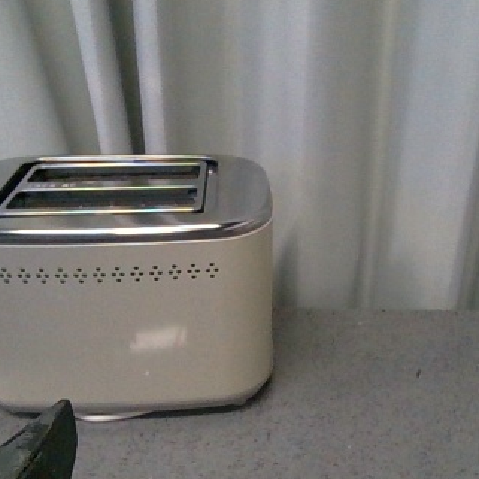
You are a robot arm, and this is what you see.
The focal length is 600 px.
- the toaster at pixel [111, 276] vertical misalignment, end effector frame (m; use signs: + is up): -0.136
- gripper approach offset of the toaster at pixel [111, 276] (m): 0.289
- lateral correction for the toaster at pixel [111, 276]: left
